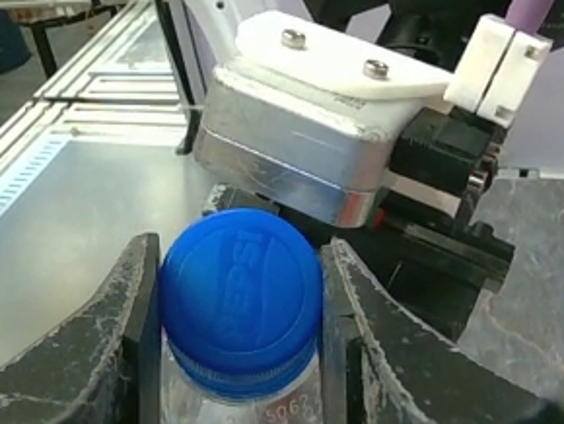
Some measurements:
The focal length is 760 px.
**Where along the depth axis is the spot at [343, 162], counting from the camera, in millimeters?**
154 mm

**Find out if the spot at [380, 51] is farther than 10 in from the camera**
no

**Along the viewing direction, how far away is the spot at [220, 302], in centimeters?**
13.1 cm

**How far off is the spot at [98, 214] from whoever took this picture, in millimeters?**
815 mm

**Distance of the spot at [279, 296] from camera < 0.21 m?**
yes

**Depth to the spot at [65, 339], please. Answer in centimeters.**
9.6 cm

